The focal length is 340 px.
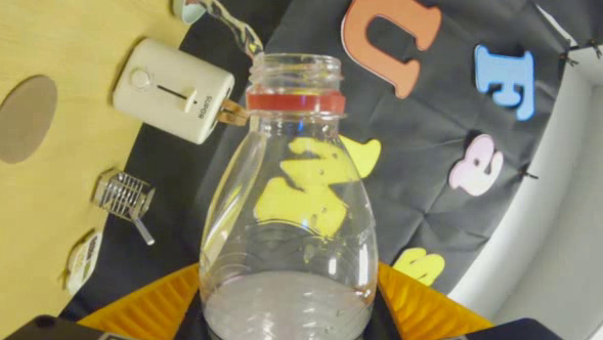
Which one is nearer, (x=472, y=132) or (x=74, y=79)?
(x=74, y=79)

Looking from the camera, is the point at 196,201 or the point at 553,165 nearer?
the point at 196,201

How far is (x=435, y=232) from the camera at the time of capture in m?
1.15

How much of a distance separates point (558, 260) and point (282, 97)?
2.50 m

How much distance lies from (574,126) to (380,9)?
5.435 feet

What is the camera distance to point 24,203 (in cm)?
29.5

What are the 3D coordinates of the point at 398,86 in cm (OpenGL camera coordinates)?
(27.7, 26.4, -89.2)

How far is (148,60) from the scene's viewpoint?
394mm

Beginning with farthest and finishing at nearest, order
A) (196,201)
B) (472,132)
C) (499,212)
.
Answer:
(499,212) → (472,132) → (196,201)

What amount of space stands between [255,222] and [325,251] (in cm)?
2.3

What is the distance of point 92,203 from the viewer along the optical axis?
54.3cm

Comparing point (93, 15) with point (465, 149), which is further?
point (465, 149)

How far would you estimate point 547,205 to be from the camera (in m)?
1.69

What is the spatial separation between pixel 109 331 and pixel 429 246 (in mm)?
1237

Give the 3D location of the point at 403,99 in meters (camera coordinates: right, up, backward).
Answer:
(0.296, 0.225, -0.913)

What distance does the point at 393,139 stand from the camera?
0.95m

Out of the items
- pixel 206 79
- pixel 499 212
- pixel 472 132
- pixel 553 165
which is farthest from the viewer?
pixel 553 165

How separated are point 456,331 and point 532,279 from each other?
8.224 ft

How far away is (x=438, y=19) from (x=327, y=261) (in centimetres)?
101.2

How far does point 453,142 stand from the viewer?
1.02m

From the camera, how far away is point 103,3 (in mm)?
267

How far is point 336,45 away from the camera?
2.622ft

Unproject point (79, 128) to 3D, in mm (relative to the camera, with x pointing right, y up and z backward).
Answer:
(-293, 54, -370)
